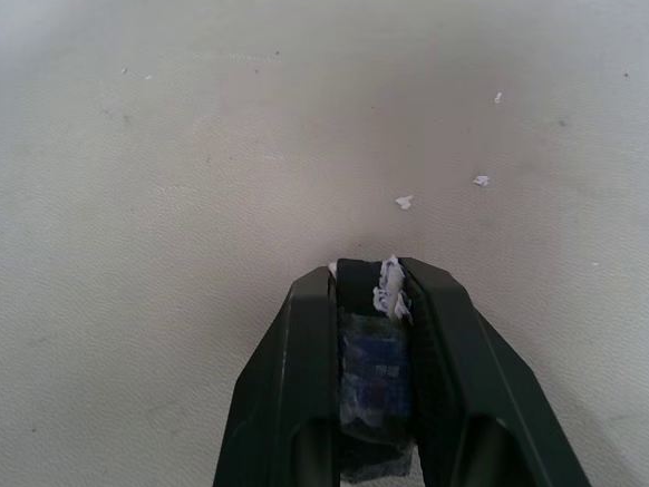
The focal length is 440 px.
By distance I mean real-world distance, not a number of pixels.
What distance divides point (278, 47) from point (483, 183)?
0.08 metres

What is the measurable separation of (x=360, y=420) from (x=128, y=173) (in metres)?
0.10

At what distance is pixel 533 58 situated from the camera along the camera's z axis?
5.04 inches

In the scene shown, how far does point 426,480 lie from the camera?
0.07 meters

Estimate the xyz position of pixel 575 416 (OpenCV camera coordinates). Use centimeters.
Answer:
(5.0, 3.4, 8.6)

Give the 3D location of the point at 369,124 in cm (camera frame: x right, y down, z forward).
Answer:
(1.3, -3.3, 12.2)

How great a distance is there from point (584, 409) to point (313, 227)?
0.231 feet

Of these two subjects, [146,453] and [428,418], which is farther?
[146,453]

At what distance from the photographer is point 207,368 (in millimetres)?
96

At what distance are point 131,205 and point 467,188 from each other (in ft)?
0.29

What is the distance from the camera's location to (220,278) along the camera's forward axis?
10.7cm

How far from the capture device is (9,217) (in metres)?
0.12

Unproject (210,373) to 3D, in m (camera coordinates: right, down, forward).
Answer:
(-0.025, 0.029, 0.096)

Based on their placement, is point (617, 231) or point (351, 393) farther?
point (617, 231)

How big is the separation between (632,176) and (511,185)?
0.03 meters

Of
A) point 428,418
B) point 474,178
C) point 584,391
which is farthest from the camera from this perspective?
point 474,178

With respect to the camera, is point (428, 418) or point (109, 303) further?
point (109, 303)

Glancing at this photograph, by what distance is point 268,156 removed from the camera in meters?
0.12

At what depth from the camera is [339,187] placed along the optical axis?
11.5 cm

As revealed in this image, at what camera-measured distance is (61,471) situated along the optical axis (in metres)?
0.09

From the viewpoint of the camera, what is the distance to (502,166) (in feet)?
0.37

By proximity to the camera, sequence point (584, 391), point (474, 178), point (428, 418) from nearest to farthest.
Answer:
point (428, 418), point (584, 391), point (474, 178)

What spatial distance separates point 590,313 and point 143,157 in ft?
0.40
